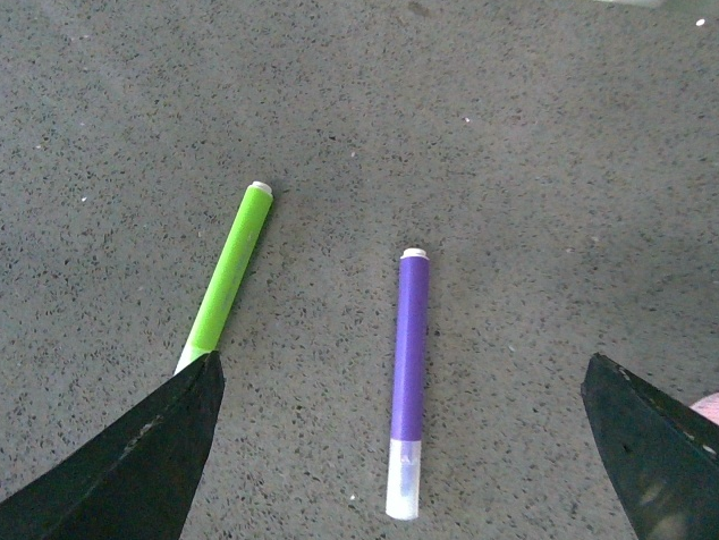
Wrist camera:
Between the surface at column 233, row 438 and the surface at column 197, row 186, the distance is 145 millimeters.
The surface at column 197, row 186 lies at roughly 270 millimeters from the camera.
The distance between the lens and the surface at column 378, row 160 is 269 millimeters.
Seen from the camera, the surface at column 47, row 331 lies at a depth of 248 millimeters.
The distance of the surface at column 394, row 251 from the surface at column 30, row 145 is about 239 millimeters.
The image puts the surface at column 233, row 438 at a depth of 228 millimeters.
